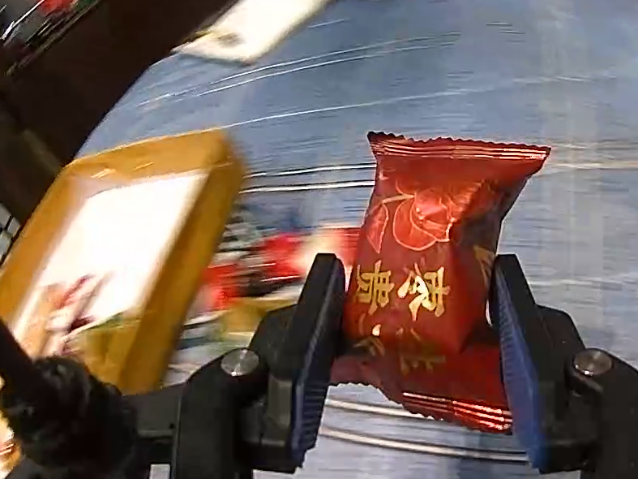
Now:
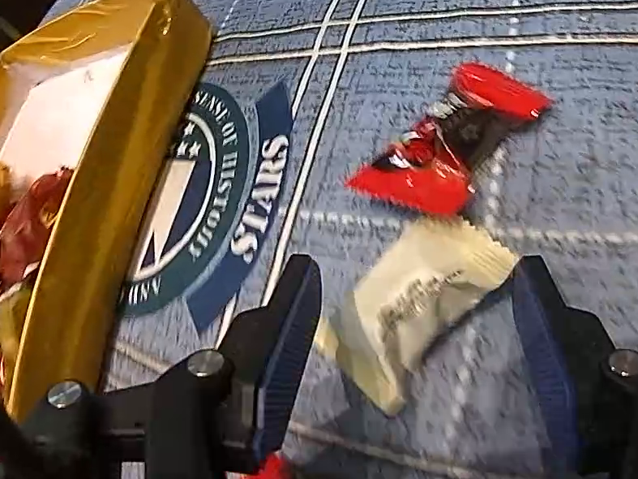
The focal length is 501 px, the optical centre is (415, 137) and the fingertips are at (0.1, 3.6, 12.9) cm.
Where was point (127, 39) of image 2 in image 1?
[178, 170]
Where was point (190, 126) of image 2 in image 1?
[229, 237]
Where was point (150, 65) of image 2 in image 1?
[206, 191]
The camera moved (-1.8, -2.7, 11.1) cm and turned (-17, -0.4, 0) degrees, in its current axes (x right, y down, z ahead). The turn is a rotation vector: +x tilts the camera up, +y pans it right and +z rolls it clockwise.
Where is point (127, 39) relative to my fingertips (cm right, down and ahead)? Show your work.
In image 1: (178, 170)
Lens distortion: too large to triangulate
Estimated depth ≈ 26.2 cm
Right of the camera ≈ -17.4 cm
Down from the camera ≈ -5.9 cm
Offset = (right, down, depth) − fingertips = (-17.4, -5.9, 26.2) − (0.1, 3.6, 12.9) = (-17.5, -9.5, 13.3) cm
Between the fingers? no
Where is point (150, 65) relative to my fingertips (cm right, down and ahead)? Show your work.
In image 1: (206, 191)
Lens distortion: too large to triangulate
Estimated depth ≈ 19.9 cm
Right of the camera ≈ -11.8 cm
Down from the camera ≈ -3.2 cm
Offset = (right, down, depth) − fingertips = (-11.8, -3.2, 19.9) − (0.1, 3.6, 12.9) = (-11.9, -6.8, 7.0) cm
Between the fingers? no
